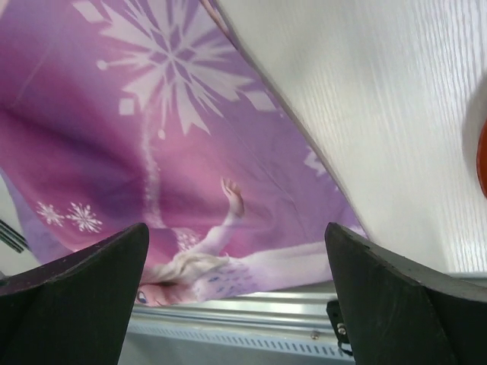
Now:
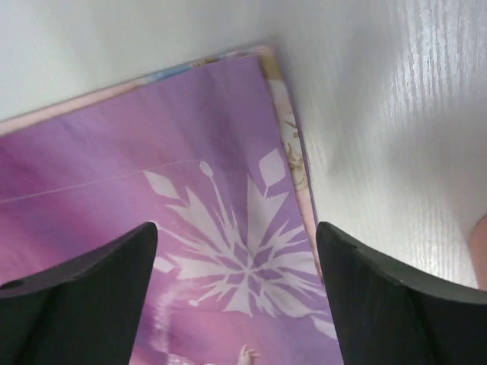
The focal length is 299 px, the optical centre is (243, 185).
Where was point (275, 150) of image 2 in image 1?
out of view
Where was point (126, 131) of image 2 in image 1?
out of view
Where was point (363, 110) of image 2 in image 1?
out of view
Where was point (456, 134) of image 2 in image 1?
out of view
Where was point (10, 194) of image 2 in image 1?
out of view
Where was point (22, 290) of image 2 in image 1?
on the gripper
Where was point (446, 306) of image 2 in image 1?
on the gripper
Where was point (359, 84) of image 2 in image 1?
out of view
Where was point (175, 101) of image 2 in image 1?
out of view
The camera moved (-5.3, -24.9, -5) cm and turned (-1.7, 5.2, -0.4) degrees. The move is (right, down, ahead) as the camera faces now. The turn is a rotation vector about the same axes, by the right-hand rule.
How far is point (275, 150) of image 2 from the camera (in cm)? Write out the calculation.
Match in image 1: out of view, so can't triangulate
Depth ≈ 16.3 cm
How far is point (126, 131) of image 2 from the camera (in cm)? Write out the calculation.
Match in image 1: out of view, so can't triangulate
Depth ≈ 18.6 cm
